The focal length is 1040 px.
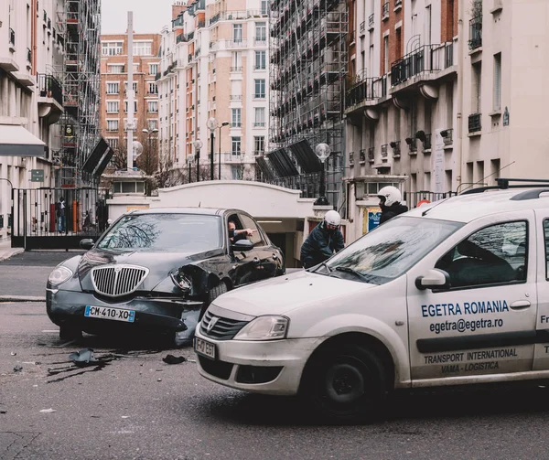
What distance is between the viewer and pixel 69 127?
55.2 meters

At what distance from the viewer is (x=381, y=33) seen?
45.6 m

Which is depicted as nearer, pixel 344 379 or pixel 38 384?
pixel 344 379

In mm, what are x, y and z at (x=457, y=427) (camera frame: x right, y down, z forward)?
(1274, 1373, 7219)

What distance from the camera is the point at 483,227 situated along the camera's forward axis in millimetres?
7680

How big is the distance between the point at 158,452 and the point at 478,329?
8.06ft

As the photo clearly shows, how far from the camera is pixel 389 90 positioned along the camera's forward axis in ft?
138

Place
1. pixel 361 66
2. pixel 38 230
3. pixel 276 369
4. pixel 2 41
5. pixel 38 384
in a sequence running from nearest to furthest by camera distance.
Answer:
pixel 276 369 < pixel 38 384 < pixel 38 230 < pixel 2 41 < pixel 361 66

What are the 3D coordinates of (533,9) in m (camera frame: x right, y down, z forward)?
(7.25, -6.17, 29.06)

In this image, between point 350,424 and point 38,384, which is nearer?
point 350,424

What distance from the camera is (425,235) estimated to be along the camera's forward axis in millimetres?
7914

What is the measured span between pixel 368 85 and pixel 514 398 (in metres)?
39.6

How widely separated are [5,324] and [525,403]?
296 inches

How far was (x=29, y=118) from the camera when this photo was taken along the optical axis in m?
45.4

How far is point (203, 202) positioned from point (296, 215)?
138 inches

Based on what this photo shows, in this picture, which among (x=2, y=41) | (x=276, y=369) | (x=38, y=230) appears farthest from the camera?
(x=2, y=41)

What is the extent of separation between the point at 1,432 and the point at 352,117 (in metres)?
44.9

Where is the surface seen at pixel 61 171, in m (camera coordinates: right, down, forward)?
(-11.50, -3.17, 56.19)

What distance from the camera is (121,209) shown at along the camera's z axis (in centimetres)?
3067

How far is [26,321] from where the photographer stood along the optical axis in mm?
13711

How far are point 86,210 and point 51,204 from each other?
10.4ft

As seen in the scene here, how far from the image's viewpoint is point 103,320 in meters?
10.9

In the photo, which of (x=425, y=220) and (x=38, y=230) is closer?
(x=425, y=220)
